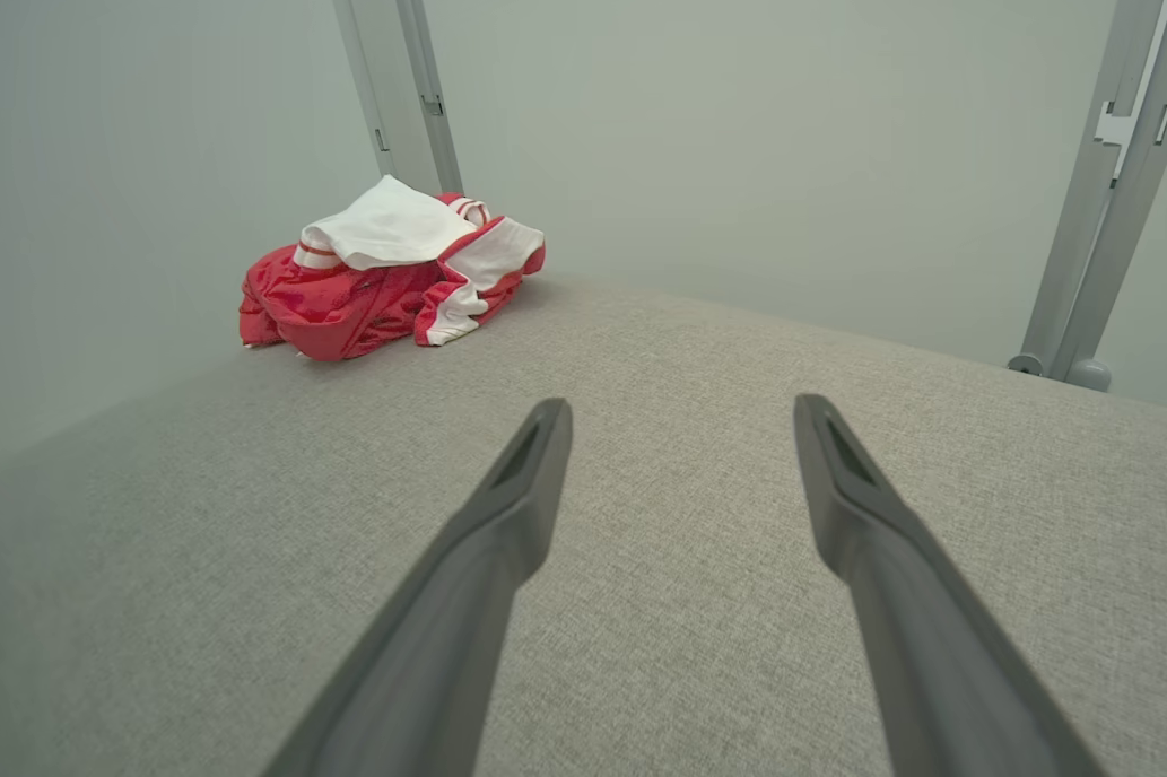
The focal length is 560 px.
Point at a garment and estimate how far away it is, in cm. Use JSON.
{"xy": [406, 267], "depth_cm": 42.0}
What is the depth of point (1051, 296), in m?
0.549
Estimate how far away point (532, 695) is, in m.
0.180
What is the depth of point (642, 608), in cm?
20.4
